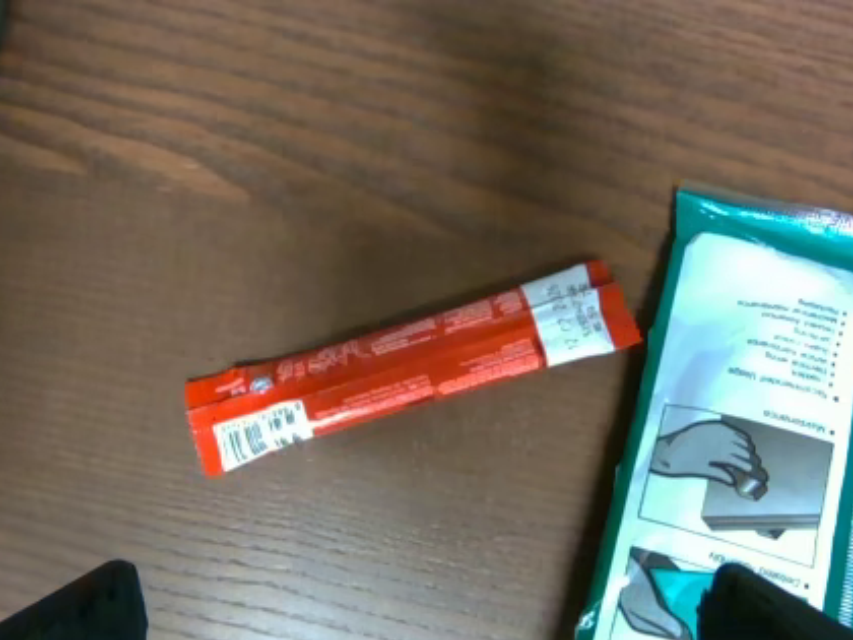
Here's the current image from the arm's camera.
**Question:** To widen the gap between the red stick pack seen at 265,405 and the green-and-white pack seen at 843,454 by moving only the green-and-white pack seen at 843,454, should it be shoved right or left in the image?
**Answer:** Right.

**Question:** Which way, left or right, should the view swing so the shot moves off the green-and-white pack seen at 843,454 and onto the red stick pack seen at 265,405?
**Answer:** Left.

